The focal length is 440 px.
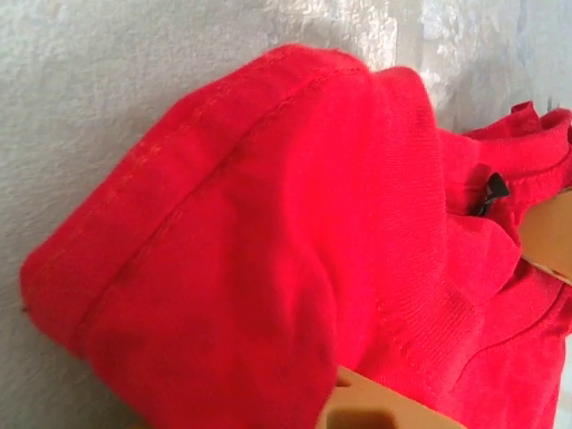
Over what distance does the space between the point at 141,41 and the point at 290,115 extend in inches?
1.15

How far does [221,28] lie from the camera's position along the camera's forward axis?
0.087 m

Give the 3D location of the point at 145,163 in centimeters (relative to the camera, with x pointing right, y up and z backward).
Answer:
(-2.1, 0.8, -6.4)

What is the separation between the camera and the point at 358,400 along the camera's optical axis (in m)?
0.072

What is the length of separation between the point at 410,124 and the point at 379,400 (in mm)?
58

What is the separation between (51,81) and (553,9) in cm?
31.7

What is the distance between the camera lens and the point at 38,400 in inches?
2.51

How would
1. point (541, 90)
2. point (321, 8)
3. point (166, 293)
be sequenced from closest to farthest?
point (166, 293)
point (321, 8)
point (541, 90)

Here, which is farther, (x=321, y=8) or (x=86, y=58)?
(x=321, y=8)

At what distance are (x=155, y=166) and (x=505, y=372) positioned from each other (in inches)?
6.86

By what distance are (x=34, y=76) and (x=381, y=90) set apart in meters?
0.062

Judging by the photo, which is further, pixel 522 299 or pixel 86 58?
pixel 522 299

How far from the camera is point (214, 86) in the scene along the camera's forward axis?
0.073m

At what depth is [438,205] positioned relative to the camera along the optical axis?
0.099 metres

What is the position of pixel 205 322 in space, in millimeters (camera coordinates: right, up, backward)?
(-11, -15, -59)

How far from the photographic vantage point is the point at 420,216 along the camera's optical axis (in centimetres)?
9.6

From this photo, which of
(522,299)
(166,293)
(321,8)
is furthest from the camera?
(522,299)

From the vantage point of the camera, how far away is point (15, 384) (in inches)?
2.42

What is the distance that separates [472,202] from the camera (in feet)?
0.488

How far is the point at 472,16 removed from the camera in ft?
0.591

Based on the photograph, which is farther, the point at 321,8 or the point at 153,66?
the point at 321,8

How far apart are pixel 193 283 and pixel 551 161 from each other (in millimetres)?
157

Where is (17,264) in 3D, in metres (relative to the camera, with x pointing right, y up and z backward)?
(-0.038, -0.007, -0.061)
